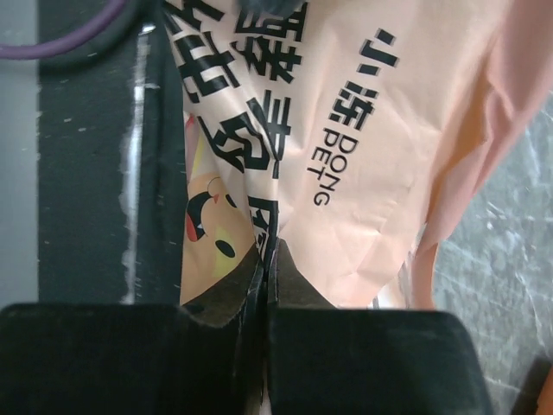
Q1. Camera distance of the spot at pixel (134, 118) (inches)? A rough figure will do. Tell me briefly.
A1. Seen from the camera, the spot at pixel (134, 118) lies at a depth of 9 inches.

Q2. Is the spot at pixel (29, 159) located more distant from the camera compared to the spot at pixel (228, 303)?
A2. Yes.

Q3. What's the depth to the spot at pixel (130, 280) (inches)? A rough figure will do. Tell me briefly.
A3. The estimated depth of the spot at pixel (130, 280) from the camera is 9 inches.

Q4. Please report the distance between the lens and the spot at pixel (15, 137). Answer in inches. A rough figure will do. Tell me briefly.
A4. The spot at pixel (15, 137) appears at a camera distance of 8 inches.

